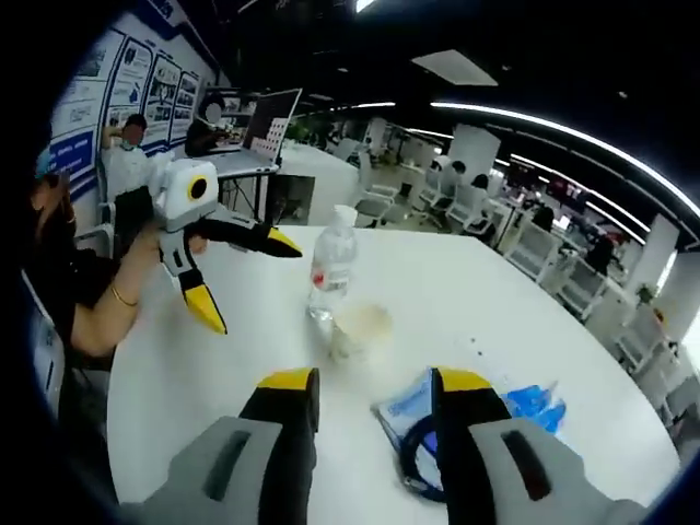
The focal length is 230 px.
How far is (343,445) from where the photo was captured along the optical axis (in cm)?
20.0

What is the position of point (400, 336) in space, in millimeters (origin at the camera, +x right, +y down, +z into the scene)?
(51, 115, 376)

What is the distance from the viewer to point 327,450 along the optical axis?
0.190m

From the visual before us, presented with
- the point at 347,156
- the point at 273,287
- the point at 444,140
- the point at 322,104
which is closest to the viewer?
the point at 273,287

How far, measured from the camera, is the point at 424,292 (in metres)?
0.510

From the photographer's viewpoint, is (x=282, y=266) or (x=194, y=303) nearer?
(x=194, y=303)

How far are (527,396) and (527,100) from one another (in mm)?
4611

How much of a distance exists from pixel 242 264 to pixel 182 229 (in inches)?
10.02

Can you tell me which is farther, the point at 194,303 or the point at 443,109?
the point at 443,109

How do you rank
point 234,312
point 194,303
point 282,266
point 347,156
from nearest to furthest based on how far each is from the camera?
point 194,303
point 234,312
point 282,266
point 347,156

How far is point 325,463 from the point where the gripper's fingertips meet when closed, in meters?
0.167

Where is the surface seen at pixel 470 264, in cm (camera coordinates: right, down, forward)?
(34.1, -1.3, 73.5)

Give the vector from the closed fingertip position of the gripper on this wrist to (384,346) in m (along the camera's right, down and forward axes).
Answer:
(0.011, 0.066, 0.220)

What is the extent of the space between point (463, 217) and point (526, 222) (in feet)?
4.226

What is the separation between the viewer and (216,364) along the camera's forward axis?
9.12 inches

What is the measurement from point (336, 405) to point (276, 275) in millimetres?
277

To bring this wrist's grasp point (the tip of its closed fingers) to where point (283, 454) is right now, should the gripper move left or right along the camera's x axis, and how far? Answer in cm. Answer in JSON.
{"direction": "left", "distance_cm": 3.7}

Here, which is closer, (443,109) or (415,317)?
(415,317)

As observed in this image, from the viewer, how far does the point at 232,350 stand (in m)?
0.259

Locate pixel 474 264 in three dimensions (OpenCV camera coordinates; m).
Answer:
(0.357, -0.013, 0.744)

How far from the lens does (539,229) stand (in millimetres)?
1944

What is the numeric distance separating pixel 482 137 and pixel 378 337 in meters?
5.653

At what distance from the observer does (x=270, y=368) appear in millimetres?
260

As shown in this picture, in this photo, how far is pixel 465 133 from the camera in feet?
14.466

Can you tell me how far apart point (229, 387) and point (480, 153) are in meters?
5.693

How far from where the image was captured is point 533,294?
2.204 feet

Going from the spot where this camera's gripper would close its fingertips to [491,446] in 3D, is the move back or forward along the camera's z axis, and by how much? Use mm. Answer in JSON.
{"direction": "back", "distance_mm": 86}
